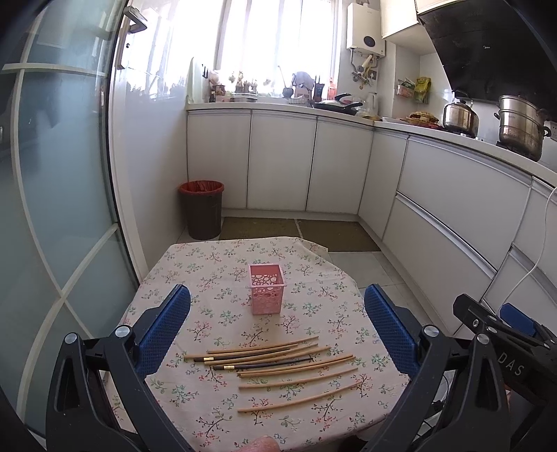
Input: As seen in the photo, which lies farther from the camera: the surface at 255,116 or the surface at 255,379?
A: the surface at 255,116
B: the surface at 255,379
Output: A
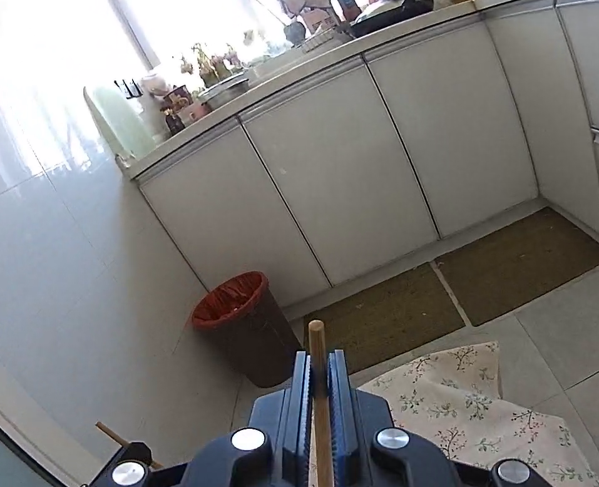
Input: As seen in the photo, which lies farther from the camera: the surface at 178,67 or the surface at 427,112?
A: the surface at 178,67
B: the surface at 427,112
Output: A
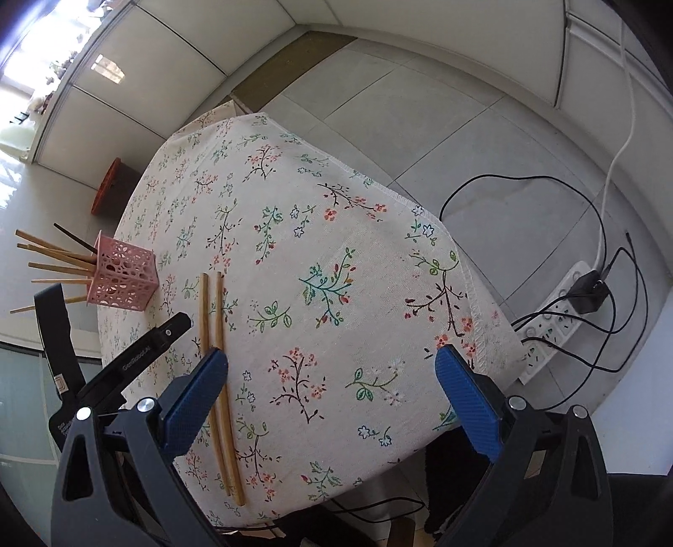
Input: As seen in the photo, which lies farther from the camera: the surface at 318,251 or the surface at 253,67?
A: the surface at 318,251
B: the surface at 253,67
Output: B
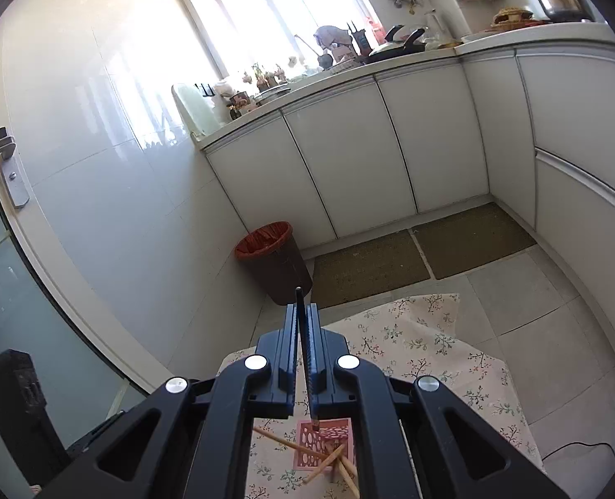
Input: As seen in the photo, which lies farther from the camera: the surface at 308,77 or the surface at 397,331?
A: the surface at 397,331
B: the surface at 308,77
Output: B
